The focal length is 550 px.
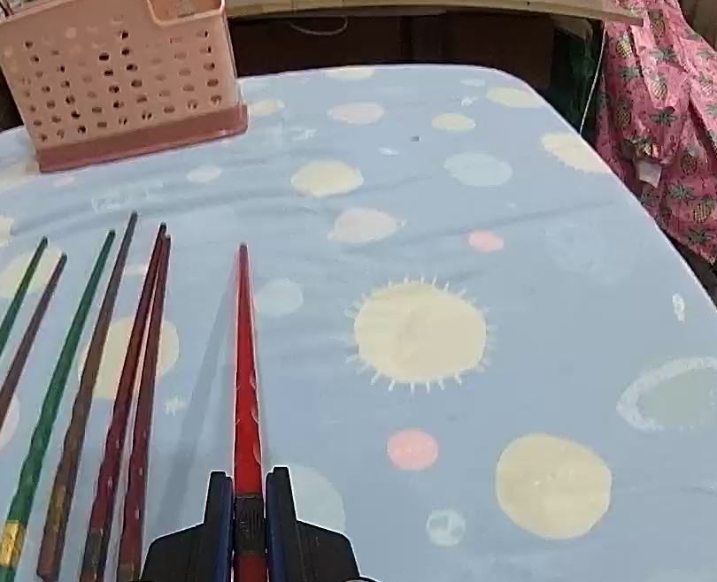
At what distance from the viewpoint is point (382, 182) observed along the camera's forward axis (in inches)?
13.82

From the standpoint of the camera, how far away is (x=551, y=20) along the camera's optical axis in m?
0.85

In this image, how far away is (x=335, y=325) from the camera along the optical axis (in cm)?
25.6

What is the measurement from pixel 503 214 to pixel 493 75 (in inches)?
10.69

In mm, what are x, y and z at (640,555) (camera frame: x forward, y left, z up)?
(166, -109, -91)

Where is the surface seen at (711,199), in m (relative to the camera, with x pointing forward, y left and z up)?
(0.865, -0.669, 0.187)

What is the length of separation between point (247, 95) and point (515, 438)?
411mm

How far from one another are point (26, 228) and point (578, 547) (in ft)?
1.26

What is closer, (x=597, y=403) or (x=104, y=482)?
(x=104, y=482)

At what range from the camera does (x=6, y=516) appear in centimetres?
17.7

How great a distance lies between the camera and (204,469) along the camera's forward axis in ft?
0.66

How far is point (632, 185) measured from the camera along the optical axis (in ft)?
3.13

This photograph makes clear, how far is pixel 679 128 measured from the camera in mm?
845

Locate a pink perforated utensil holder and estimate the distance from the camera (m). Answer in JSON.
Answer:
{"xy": [114, 77], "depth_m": 0.371}

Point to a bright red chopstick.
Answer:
(244, 371)

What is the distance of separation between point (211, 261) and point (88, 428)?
4.67 inches

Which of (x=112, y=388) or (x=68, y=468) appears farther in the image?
(x=112, y=388)

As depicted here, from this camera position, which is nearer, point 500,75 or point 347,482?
point 347,482

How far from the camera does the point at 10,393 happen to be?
22.7 cm
